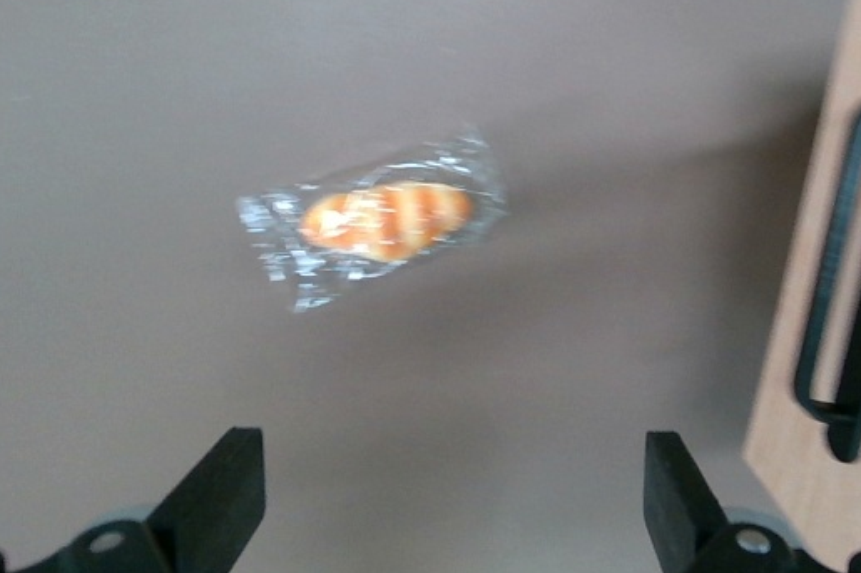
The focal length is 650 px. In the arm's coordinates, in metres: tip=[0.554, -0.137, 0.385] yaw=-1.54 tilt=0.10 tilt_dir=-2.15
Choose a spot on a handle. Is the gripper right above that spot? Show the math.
Handle: at (845, 413)
Where the gripper would land: (443, 166)
Error right in the picture ≈ 0.194 m
Error up in the picture ≈ -0.087 m
Picture right, in the arm's axes = (cos(yaw), sin(yaw)) = (cos(-1.54), sin(-1.54)) = (0.031, -1.000)
Picture up, in the arm's axes = (-sin(yaw), cos(yaw)) = (1.000, 0.031)
Move = error right * picture right + error up * picture up = 0.194 * (0.031, -1.000) + (-0.087) * (1.000, 0.031) = (-0.081, -0.197) m
Goal = tip + move = (0.554, -0.137) + (-0.081, -0.197) = (0.473, -0.334) m
Length of the move = sqrt((-0.081)^2 + (-0.197)^2) = 0.213 m
Lined up (within 0.02 m)? 0.213 >= 0.02, so no
